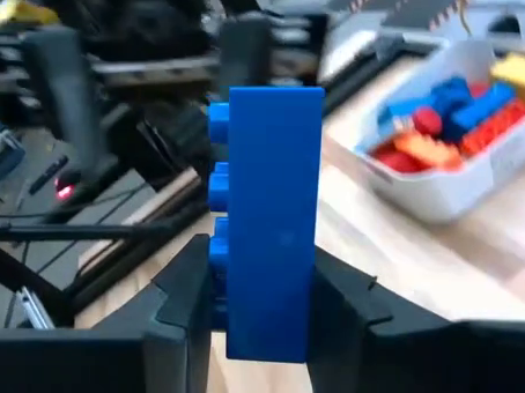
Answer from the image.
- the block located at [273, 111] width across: 19 mm
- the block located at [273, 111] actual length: 62 mm
